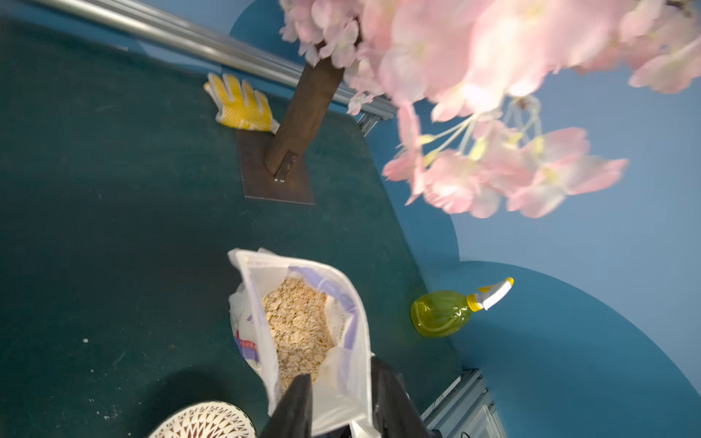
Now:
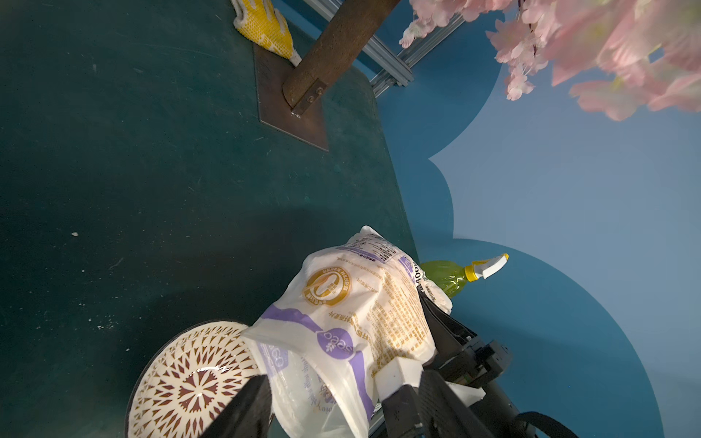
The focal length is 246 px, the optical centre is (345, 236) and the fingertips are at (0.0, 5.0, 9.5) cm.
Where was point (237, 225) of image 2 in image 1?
[226, 299]
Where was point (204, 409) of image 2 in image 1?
out of view
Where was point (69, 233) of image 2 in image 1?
[81, 340]
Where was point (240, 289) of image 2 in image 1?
[230, 360]
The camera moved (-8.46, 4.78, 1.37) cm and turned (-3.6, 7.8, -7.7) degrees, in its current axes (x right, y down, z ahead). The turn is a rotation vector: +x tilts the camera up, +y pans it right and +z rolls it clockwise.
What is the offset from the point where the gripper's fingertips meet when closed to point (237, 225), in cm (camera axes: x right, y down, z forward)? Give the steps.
In image 1: (226, 299)
Lens distortion: small
With the camera's turn undone = (226, 299) rotated by (3.6, -7.8, 7.7) degrees = (176, 267)
Disparity in x = 176 − 237 = -61 px
Pixels from centre = 176 − 345 = -169 px
Depth = (focal length × move right − pixels from centre × move ahead) ÷ disparity = (246 × (-8.46) − (-169) × 1.37) ÷ (-61) = (-2081.16 − (-231.53)) ÷ (-61) = -1849.63 ÷ (-61) = 30.3 cm
Right of the camera = (x − centre x) × depth ÷ focal length = (237 − 345) × 30.3 ÷ 246 = -13.3 cm
Down from the camera = (y − centre y) × depth ÷ focal length = (225 − 236) × 30.3 ÷ 246 = -1.4 cm
From the fingertips = (right, down, depth) − fingertips = (-13.3, -1.4, 30.3) − (0.0, 5.0, 9.5) = (-13.3, -6.4, 20.8) cm
Between the fingers? no
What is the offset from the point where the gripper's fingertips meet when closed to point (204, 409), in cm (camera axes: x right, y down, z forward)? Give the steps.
In image 1: out of view, so can't triangulate
Depth ≈ 22.4 cm
Right of the camera ≈ -12.9 cm
Down from the camera ≈ 14.7 cm
From the fingertips = (right, down, depth) − fingertips = (-12.9, 14.7, 22.4) − (0.0, 5.0, 9.5) = (-12.9, 9.7, 12.9) cm
Between the fingers? no
